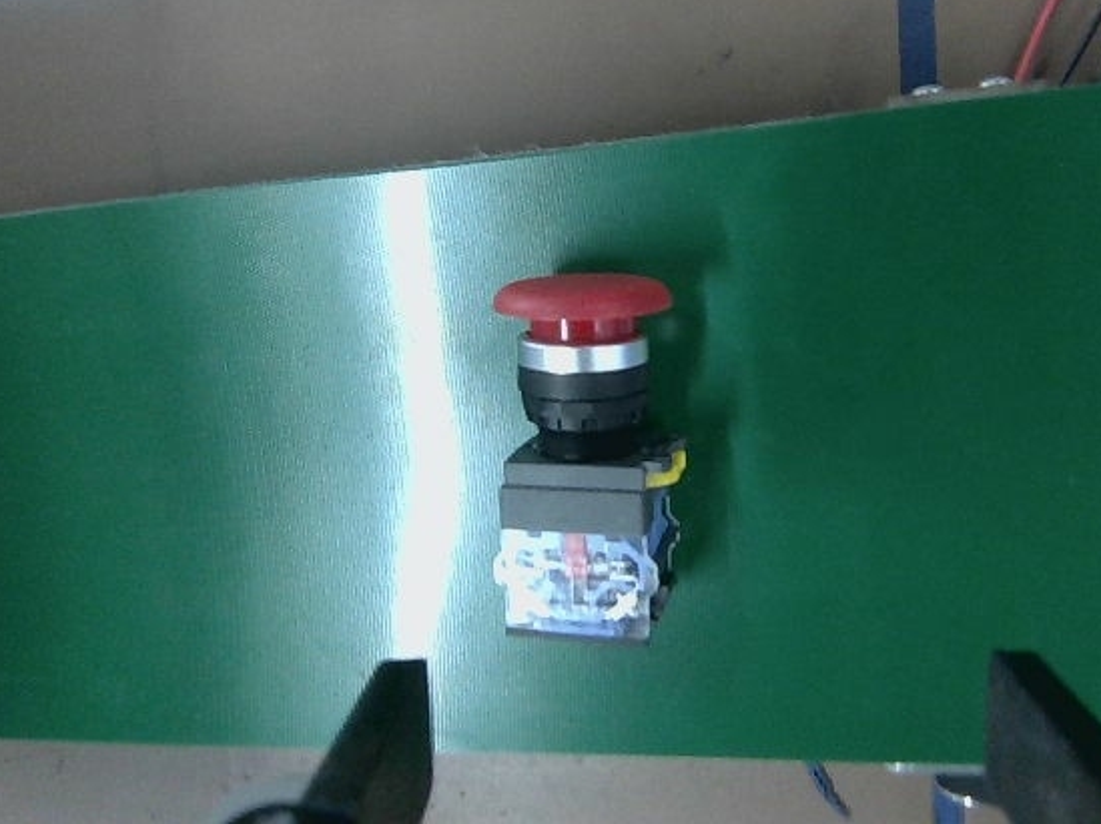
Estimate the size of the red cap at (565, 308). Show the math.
Actual span ~ 3.9 cm
Endpoints: (494, 308), (668, 308)
Span in pixels = 668 - 494 = 174 px
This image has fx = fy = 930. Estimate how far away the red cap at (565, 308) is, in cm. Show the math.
Distance = focal length * actual span / span in pixels = 930 * 3.9 / 174 = 20.8 cm
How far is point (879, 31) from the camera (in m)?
0.27
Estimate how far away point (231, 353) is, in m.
0.25
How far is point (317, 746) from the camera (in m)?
0.25
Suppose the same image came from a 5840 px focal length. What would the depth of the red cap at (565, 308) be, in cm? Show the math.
Distance = focal length * actual span / span in pixels = 5840 * 3.9 / 174 = 130.9 cm
